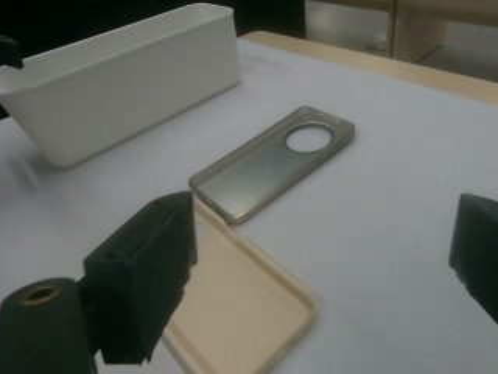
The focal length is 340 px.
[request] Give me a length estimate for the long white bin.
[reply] approximately 0.257 m
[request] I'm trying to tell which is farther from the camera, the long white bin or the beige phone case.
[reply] the long white bin
